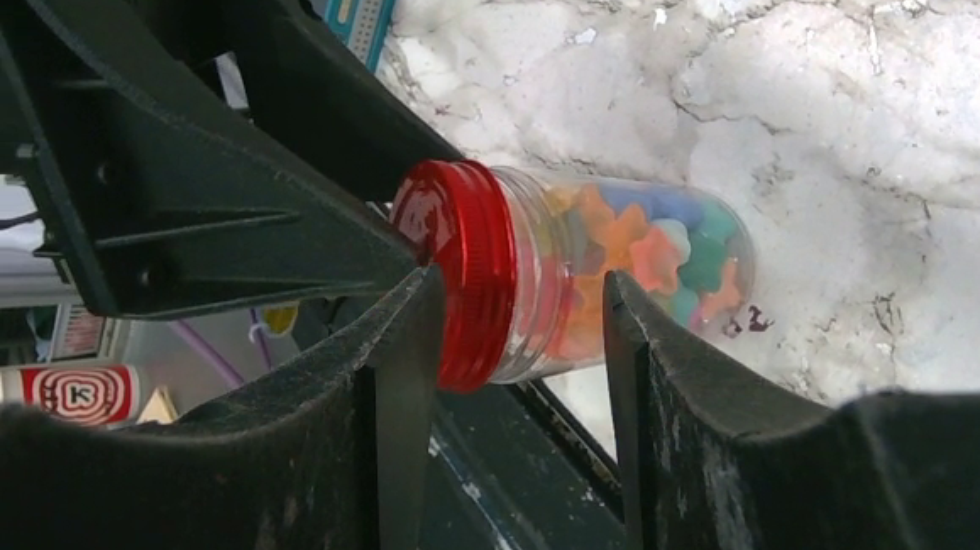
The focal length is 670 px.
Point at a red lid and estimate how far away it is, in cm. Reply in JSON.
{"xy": [449, 207], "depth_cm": 16.9}
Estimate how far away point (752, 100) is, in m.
0.253
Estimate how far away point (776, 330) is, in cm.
24.3
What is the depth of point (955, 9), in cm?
20.7
